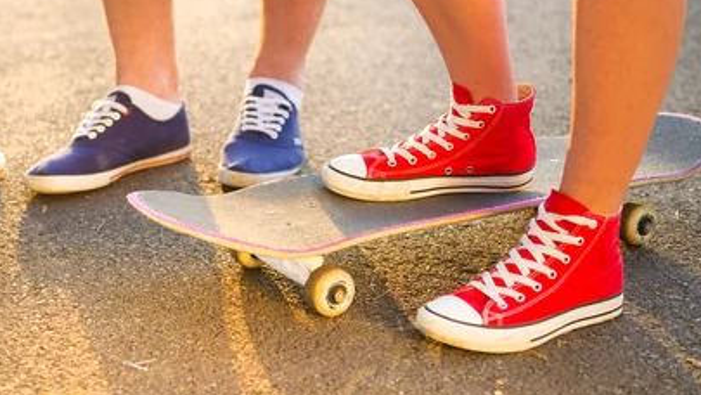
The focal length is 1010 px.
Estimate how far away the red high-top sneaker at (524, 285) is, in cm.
180.1
